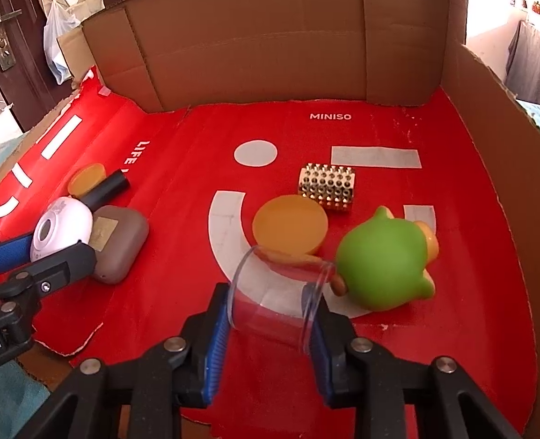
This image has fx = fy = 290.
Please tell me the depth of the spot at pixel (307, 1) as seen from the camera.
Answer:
About 17.4 centimetres from the camera.
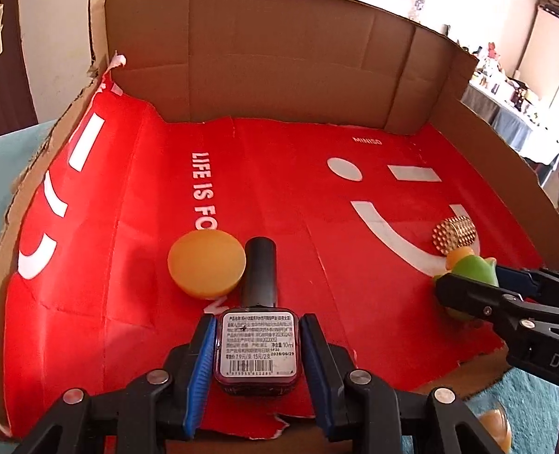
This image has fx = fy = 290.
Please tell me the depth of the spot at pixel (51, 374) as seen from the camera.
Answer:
About 7.3 centimetres from the camera.
